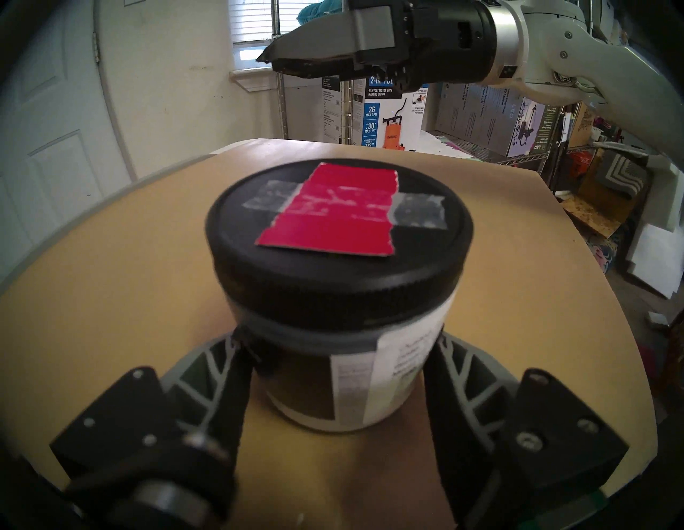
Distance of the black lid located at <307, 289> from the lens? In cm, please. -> 4.8
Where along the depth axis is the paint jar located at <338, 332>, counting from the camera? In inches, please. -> 2.1
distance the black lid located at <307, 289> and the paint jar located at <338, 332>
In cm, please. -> 1.3
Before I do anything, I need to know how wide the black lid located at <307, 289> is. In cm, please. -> 5.9
